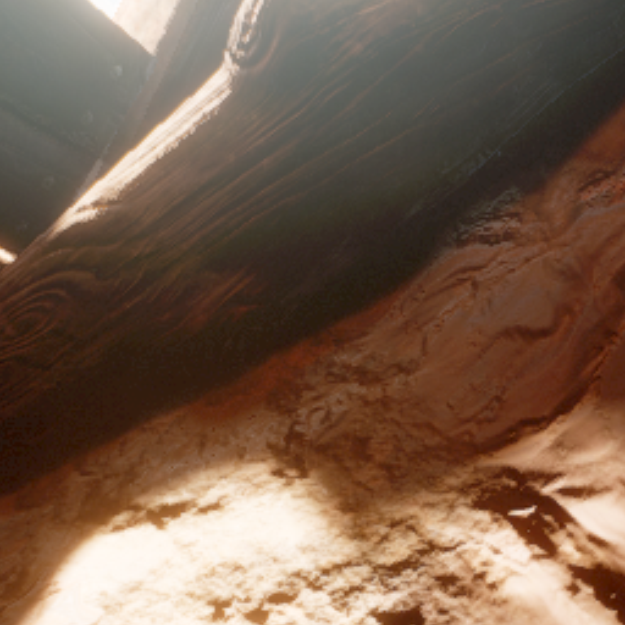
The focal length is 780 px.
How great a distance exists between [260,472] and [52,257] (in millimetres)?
626

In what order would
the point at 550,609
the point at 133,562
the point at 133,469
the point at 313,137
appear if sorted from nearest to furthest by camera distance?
the point at 550,609, the point at 133,562, the point at 313,137, the point at 133,469

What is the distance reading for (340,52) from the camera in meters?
1.45

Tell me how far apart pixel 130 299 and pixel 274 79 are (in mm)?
507

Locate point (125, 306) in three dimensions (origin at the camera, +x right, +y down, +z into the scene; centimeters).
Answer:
(-35, 1, 169)

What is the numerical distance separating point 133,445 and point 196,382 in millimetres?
184

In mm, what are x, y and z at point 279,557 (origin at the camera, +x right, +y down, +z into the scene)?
(-52, 390, 1230)

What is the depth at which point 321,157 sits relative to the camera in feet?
4.98

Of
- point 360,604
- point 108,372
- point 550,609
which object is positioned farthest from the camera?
point 108,372

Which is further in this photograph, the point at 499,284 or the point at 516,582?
the point at 499,284

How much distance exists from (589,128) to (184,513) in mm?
1017

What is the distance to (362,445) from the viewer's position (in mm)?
1306

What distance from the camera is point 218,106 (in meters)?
1.59

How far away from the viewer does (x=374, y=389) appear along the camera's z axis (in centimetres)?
140

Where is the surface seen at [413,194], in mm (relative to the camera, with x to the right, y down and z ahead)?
(204, -218, 1562)

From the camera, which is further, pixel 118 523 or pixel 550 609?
pixel 118 523

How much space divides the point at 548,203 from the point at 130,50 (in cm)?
114

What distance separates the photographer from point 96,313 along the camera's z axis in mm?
1708

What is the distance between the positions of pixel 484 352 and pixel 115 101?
4.11ft

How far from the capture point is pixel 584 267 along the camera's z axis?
1294 mm

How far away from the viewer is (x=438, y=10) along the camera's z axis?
1399 mm

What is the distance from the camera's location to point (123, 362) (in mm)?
1734

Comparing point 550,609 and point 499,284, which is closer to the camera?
point 550,609
